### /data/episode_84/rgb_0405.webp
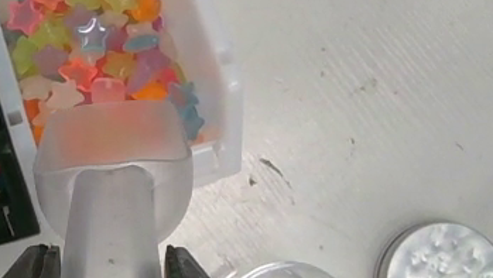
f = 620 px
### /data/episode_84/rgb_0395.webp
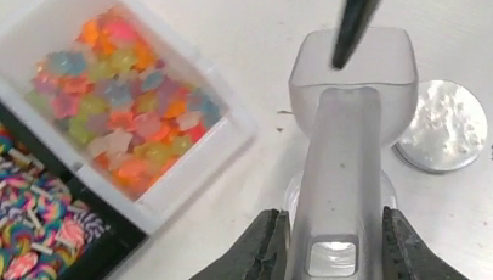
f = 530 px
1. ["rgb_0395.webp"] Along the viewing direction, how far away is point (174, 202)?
Around 42.1 centimeters.
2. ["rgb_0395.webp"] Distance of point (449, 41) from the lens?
Estimated at 46.5 centimeters.
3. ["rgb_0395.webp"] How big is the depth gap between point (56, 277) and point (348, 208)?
Approximately 28.1 centimeters.
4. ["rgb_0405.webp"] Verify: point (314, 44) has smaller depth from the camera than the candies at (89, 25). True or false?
false
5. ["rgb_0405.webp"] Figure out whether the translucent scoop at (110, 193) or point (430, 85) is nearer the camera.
The translucent scoop at (110, 193) is nearer.
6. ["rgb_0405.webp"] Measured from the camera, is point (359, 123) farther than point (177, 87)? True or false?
true
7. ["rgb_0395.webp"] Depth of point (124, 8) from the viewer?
Approximately 43.2 centimeters.
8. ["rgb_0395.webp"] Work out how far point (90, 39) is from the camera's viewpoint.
Close to 46.9 centimeters.
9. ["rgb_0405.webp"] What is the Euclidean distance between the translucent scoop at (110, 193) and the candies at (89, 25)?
I'd say 23.4 centimeters.
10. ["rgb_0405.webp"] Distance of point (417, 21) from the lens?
Depth: 44.9 centimeters.
